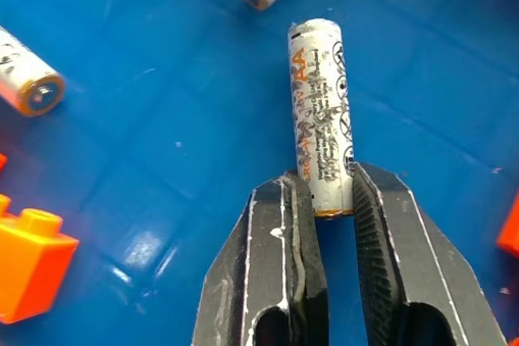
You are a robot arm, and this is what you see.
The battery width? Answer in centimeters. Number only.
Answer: 1.4
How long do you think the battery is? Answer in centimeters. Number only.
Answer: 4.8
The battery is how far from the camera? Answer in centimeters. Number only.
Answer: 9.8
